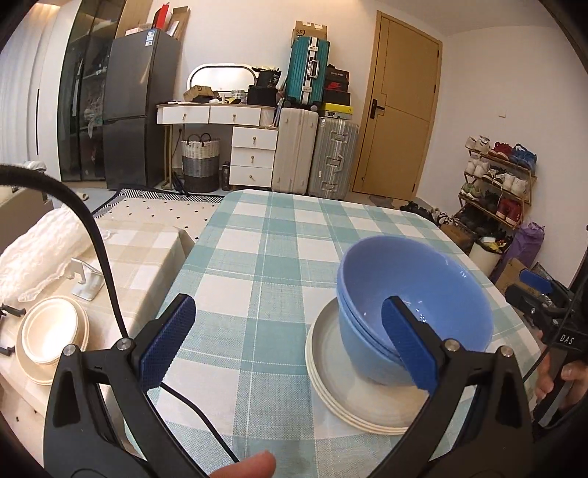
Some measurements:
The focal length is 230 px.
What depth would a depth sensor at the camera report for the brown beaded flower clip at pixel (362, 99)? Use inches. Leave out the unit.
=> Not found.
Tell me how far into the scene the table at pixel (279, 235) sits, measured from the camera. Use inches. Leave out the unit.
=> 22.0
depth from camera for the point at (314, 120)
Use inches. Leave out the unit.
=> 83.8
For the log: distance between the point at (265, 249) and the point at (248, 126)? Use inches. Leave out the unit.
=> 78.6
